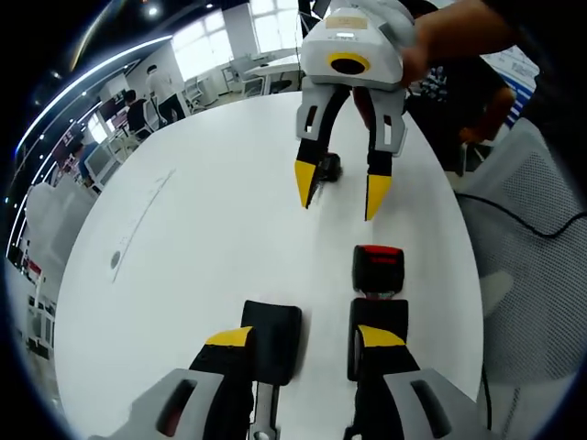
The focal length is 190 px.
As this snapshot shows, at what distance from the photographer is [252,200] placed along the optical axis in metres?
0.265

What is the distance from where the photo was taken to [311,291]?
7.39 inches

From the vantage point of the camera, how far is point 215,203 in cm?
27.4

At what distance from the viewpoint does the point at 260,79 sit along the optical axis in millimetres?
1646

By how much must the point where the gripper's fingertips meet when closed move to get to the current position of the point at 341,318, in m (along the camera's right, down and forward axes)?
(0.034, 0.024, 0.054)

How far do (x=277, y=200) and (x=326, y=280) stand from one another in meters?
0.127

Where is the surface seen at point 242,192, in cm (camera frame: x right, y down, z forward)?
(-8.9, -6.0, 27.8)

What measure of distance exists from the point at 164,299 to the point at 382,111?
322 millimetres

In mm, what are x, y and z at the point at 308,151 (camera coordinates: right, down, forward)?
(6, -76, 173)

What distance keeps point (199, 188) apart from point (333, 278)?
26.9 centimetres

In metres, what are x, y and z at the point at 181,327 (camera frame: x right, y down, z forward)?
(-0.142, 0.112, 0.175)

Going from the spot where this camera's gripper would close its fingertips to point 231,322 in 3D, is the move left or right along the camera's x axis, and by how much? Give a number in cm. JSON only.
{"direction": "left", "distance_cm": 7.7}

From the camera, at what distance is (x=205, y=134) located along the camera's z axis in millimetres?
448

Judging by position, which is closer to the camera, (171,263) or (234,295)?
(234,295)

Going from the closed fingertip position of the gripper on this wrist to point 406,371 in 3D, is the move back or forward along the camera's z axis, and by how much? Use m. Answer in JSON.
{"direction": "back", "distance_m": 0.063}

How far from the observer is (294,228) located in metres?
0.231

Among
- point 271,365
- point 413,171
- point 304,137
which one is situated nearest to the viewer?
point 271,365

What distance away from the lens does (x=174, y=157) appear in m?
0.404

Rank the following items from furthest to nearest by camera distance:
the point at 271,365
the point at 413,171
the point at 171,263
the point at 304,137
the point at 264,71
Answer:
the point at 264,71, the point at 413,171, the point at 171,263, the point at 304,137, the point at 271,365

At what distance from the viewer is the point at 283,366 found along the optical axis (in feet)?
0.426

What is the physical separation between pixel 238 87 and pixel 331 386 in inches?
186.39

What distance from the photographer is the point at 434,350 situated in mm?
134

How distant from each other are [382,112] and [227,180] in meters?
0.258

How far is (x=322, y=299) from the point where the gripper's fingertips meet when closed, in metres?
0.069

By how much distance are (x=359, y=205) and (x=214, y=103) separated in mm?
4447

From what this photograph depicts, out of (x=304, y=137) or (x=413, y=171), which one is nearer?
(x=304, y=137)

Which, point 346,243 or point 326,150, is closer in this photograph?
point 326,150
